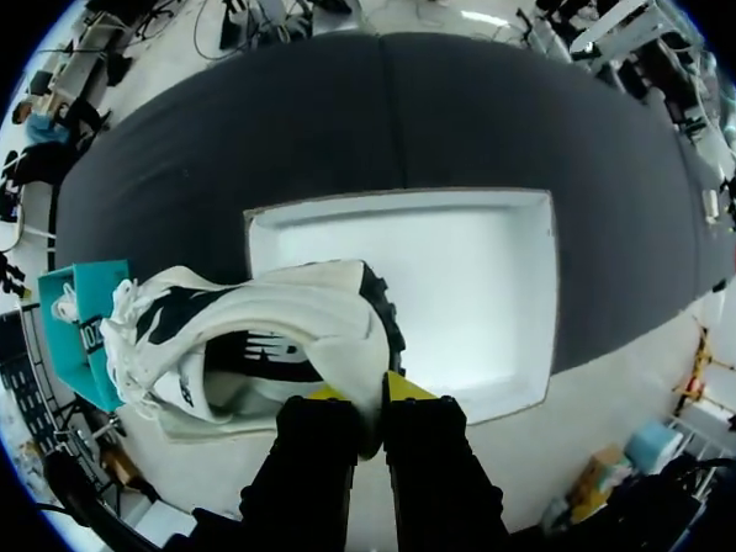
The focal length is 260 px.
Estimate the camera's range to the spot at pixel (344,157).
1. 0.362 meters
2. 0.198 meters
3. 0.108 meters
1. 0.362 meters
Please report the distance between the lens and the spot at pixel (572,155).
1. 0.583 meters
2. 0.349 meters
2. 0.349 meters
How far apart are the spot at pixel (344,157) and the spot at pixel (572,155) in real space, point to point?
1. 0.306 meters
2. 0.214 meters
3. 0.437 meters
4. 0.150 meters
3. 0.437 meters
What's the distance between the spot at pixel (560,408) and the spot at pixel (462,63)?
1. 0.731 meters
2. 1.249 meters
1. 0.731 meters
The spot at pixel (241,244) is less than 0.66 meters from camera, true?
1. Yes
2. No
1. Yes
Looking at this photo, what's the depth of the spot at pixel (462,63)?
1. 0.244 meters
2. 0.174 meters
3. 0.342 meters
3. 0.342 meters
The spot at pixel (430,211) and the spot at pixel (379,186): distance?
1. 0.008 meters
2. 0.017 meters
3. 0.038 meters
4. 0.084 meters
4. 0.084 meters
